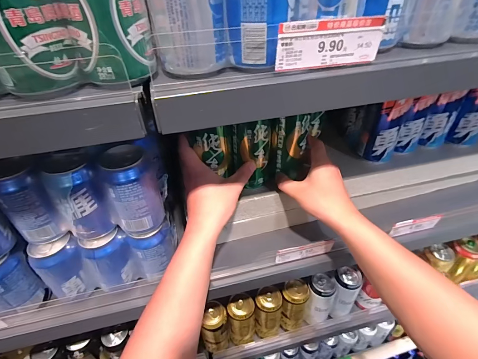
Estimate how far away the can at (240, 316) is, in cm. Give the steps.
Endpoints: (238, 294), (245, 343)
Physical span ≈ 12.0 cm
Span in pixels = √((245 - 238)² + (343 - 294)²) = 49 px
Focal length ≈ 270 px
Distance from the camera = focal length · physical span / span in pixels = 270 · 12.0 / 49 = 66.1 cm
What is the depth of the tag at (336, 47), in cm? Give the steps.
Endpoints: (276, 48), (381, 39)
Physical span ≈ 9.7 cm
Span in pixels = √((381 - 276)² + (48 - 39)²) = 105 px
Distance from the camera = focal length · physical span / span in pixels = 270 · 9.7 / 105 = 24.9 cm
